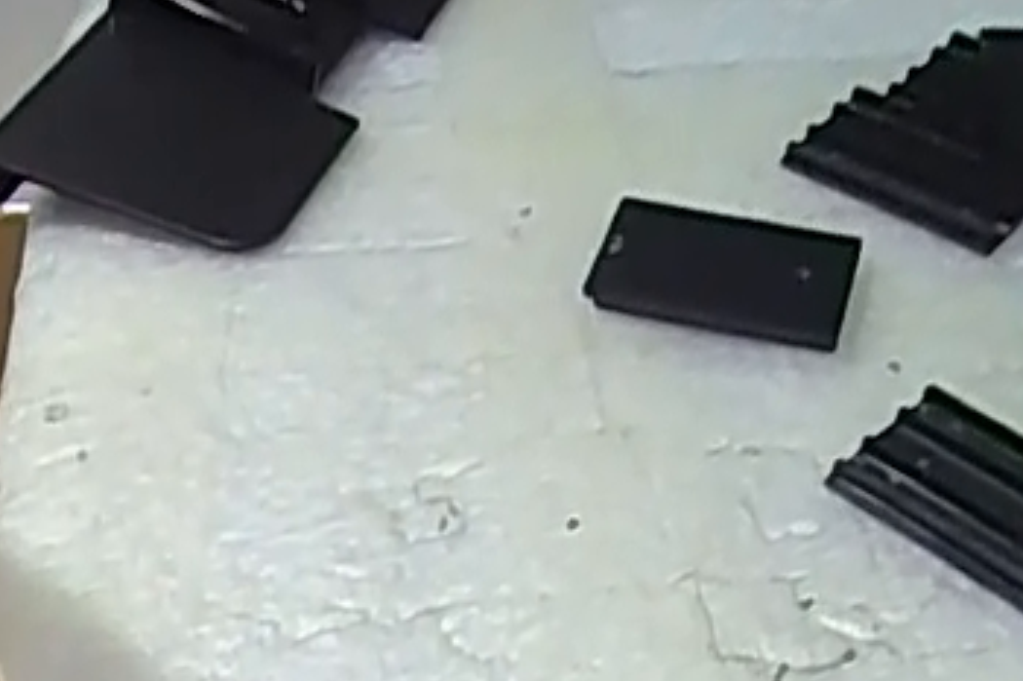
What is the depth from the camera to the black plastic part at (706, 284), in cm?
36.3
